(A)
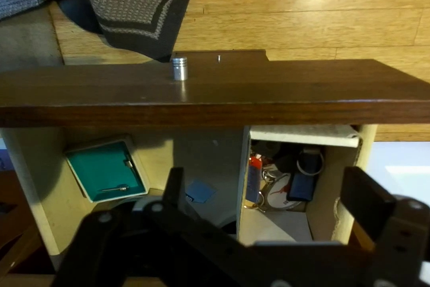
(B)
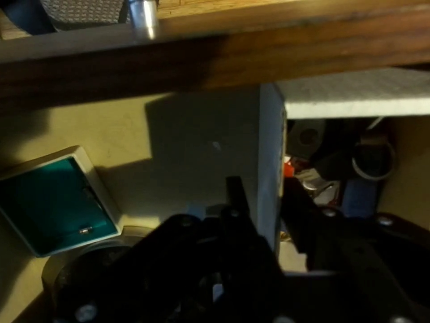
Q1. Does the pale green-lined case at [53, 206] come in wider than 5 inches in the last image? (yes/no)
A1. No

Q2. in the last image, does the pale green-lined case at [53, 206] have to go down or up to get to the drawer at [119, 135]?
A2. Up

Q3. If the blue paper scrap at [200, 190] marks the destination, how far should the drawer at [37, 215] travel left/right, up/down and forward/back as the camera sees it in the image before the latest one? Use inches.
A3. Right by 6.1 inches, then up by 0.5 inches, then forward by 2.4 inches

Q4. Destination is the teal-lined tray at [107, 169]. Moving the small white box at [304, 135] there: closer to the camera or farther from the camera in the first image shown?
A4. Farther

